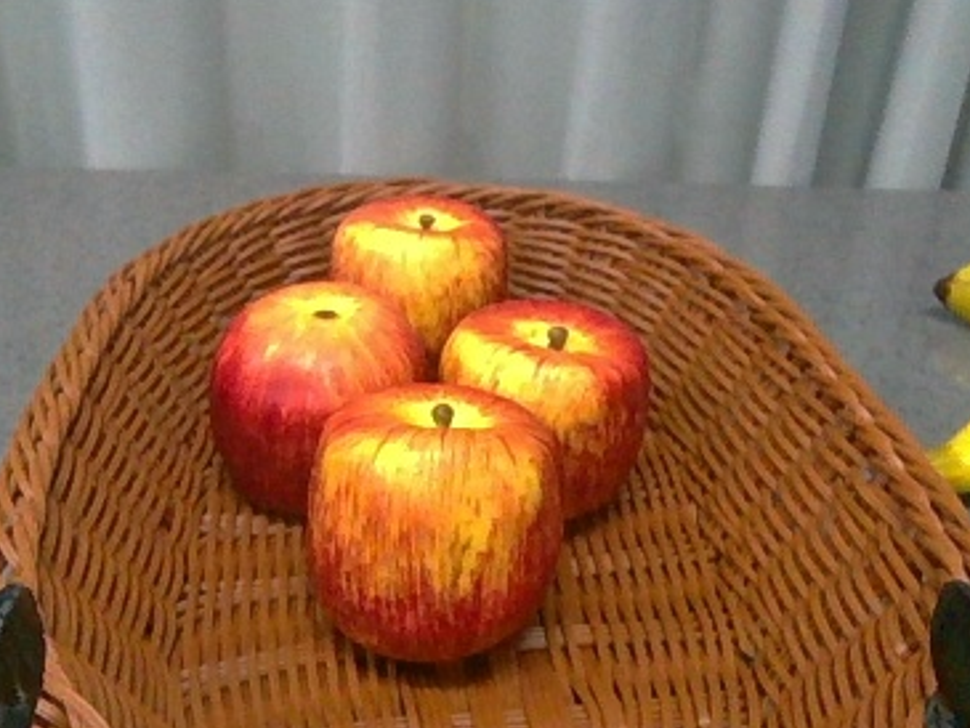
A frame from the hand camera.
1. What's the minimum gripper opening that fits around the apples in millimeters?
About 65 mm.
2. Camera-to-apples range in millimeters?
About 252 mm.
